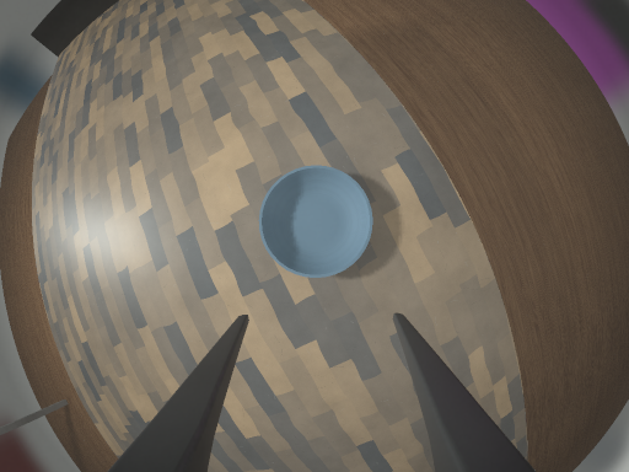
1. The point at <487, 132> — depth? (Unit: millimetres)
Its depth is about 1216 millimetres.
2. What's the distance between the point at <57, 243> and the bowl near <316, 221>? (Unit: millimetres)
My estimate is 509 millimetres.
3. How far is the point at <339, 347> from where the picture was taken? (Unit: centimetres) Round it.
Depth: 25 centimetres.
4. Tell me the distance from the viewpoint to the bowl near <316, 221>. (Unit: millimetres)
Somewhere near 264 millimetres.
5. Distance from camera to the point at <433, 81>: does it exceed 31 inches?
Yep.
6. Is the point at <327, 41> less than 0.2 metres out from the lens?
Nope.
